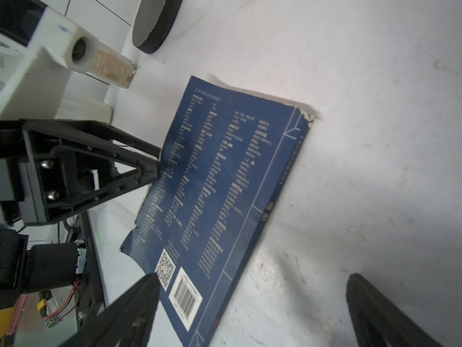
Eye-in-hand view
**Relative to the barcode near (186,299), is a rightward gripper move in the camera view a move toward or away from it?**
Away from.

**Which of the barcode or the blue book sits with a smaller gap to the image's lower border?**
The barcode.

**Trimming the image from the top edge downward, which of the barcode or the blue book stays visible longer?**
The barcode.

